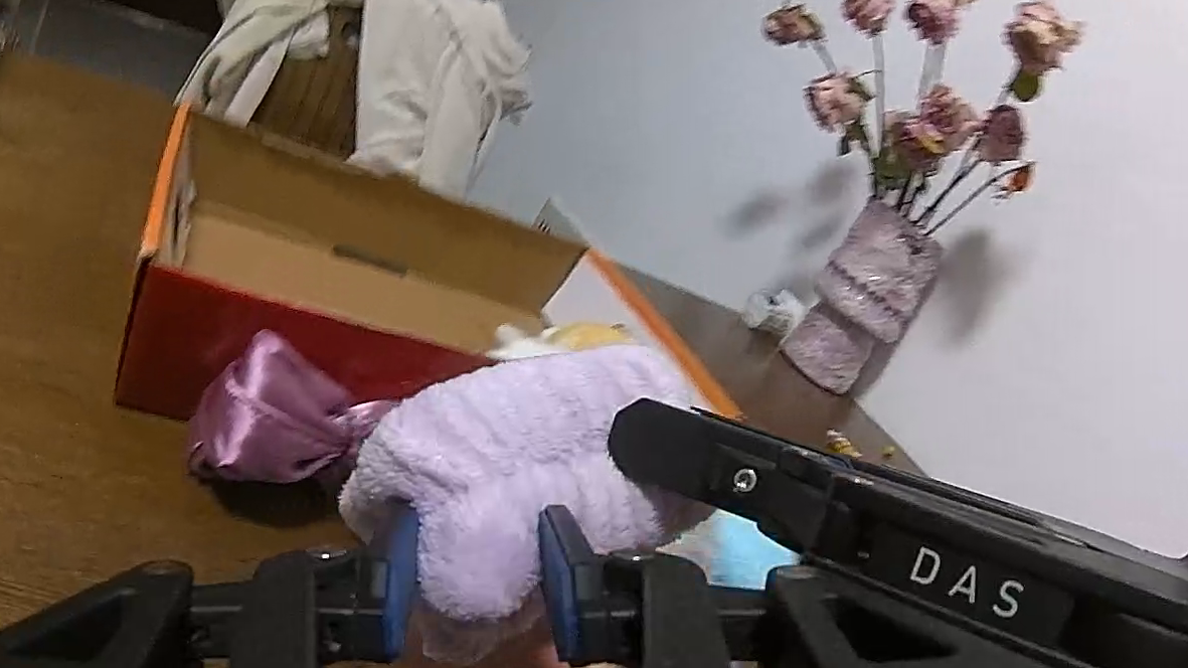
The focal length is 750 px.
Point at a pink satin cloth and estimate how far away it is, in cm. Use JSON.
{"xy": [276, 420], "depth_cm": 26.6}
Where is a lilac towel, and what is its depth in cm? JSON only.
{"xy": [488, 447], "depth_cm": 15.8}
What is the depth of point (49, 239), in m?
0.37
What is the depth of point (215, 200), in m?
0.48
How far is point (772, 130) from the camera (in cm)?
120.8
